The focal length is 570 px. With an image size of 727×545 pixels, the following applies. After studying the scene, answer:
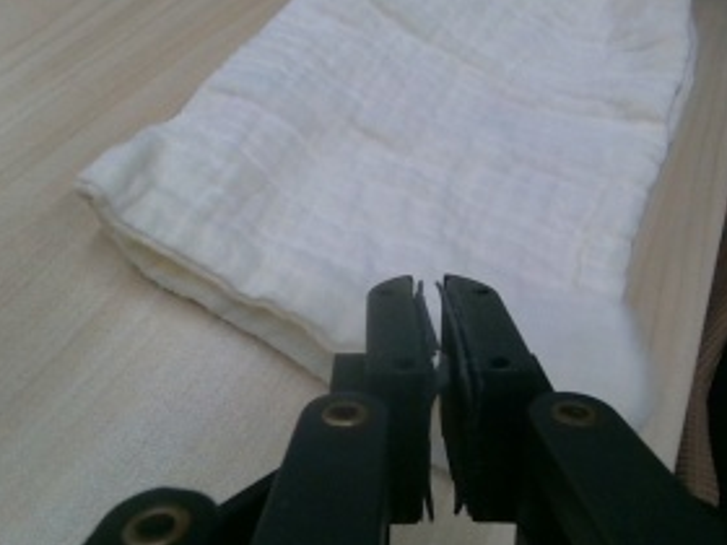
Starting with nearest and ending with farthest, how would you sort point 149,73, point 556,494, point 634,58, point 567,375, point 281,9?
point 556,494 → point 567,375 → point 149,73 → point 281,9 → point 634,58

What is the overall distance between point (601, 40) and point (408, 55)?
0.094 metres

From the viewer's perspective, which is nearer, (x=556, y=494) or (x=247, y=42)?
(x=556, y=494)

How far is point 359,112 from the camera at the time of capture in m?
0.194

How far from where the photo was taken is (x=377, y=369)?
0.079 metres

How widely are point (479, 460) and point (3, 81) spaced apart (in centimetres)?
17.5

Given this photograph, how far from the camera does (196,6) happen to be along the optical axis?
8.13 inches

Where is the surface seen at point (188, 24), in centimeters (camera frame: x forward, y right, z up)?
(20.1, -6.1, 8.7)

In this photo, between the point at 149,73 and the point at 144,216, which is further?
the point at 149,73

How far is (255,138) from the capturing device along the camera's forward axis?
6.97 inches

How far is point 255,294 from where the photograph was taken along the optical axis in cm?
14.9

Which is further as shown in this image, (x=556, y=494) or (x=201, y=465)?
(x=201, y=465)

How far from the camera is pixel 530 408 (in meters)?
0.071

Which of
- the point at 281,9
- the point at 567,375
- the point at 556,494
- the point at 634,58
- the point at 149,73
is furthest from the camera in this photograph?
the point at 634,58

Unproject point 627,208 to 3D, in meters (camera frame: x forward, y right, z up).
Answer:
(0.191, 0.090, 0.022)

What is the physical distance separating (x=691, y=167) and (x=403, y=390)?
0.192 m

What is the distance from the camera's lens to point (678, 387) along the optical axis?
0.162 metres

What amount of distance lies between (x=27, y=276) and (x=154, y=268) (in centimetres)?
3.0

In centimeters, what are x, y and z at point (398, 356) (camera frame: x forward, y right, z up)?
(8.2, 0.5, -1.2)

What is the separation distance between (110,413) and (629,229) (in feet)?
0.535

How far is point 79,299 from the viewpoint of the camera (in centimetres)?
14.0

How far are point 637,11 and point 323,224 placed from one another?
0.632 ft

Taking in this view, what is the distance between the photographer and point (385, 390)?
7.8 cm
